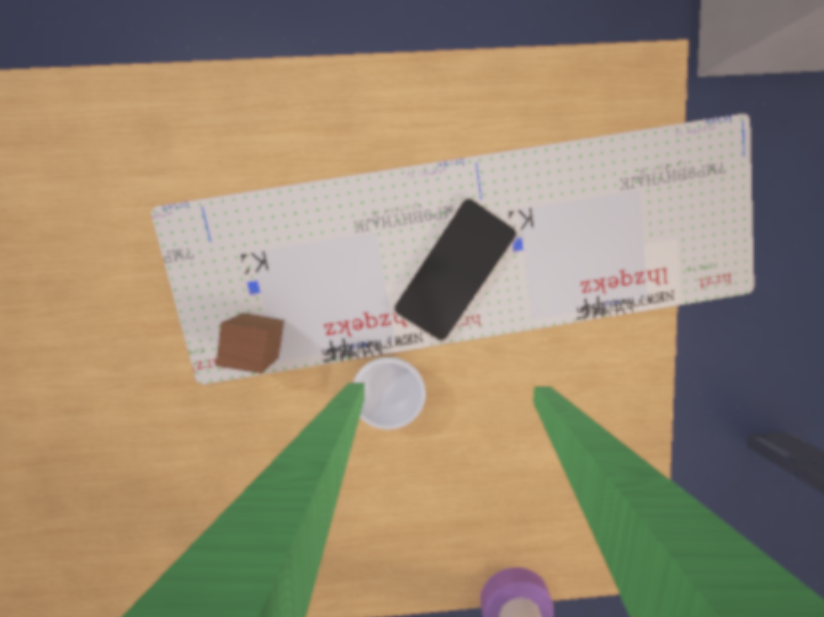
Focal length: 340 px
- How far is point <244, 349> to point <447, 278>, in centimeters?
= 21.9
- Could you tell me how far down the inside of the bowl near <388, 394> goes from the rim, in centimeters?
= 2.4
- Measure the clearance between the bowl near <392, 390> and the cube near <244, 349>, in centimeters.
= 9.0
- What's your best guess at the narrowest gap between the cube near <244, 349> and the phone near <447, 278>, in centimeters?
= 12.1
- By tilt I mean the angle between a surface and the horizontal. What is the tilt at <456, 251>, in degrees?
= 0
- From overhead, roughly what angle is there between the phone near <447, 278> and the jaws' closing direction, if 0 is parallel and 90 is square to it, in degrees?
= 58
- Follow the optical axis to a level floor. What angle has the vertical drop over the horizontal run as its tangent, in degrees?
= 78
